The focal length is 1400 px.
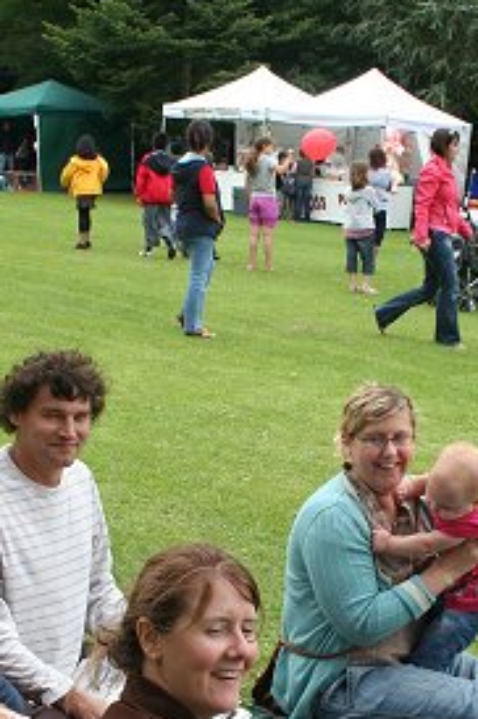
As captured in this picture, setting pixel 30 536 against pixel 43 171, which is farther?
pixel 43 171

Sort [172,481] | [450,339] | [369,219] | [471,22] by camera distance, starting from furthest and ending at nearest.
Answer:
[471,22]
[369,219]
[450,339]
[172,481]

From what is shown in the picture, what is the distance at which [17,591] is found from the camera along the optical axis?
4057 millimetres

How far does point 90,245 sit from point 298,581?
1719 cm

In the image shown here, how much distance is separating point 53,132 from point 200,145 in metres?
22.8

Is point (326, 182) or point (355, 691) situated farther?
point (326, 182)

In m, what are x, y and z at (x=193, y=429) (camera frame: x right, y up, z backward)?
(-0.30, -0.46, -9.14)

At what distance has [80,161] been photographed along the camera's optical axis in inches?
822

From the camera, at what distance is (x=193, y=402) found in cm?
997

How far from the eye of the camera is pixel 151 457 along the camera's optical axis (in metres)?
8.29

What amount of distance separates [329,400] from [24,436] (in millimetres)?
6477

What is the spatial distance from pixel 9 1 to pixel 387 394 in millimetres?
40500

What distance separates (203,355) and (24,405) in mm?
7915

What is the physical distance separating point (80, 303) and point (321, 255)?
28.7 ft

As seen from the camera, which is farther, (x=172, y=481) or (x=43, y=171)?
(x=43, y=171)

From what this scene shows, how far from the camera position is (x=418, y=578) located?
435cm

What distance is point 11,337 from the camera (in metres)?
12.1

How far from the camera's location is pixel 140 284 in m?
16.7

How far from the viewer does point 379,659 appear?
4.47m

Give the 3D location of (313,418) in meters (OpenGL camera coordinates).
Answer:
(0.52, -0.41, -9.75)

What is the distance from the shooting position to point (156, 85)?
37.0m

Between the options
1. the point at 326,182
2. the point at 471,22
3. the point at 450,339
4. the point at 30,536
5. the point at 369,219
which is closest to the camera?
the point at 30,536

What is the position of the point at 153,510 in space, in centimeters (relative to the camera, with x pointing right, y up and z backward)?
(-44, -78, -720)
